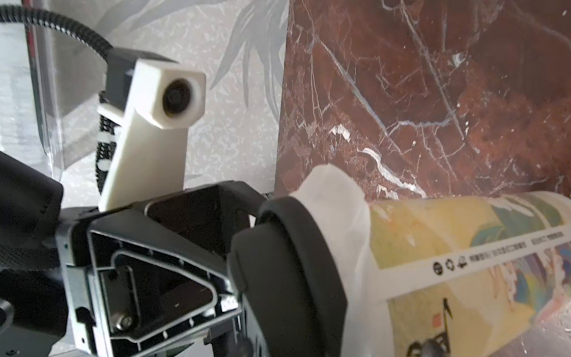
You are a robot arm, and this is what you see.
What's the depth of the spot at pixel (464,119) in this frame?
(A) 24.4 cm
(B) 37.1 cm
(A) 24.4 cm
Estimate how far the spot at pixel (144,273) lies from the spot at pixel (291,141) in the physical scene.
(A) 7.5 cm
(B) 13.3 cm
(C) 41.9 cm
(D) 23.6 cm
(C) 41.9 cm
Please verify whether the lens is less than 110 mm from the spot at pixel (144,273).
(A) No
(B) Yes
(A) No
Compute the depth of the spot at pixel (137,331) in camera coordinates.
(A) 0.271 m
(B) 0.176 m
(B) 0.176 m
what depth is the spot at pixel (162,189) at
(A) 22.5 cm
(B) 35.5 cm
(A) 22.5 cm
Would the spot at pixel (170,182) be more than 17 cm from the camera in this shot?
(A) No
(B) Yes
(B) Yes
